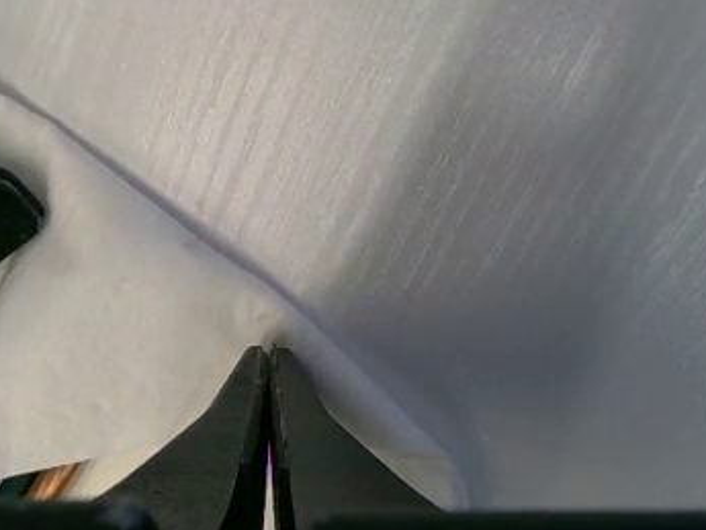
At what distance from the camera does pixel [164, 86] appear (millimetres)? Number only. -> 144
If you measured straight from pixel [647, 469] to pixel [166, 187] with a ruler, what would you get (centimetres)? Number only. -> 9.6
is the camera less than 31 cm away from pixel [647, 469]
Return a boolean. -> true
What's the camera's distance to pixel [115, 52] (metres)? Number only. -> 0.146
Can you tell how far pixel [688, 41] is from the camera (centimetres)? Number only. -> 11.4
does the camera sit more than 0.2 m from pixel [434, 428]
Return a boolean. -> false
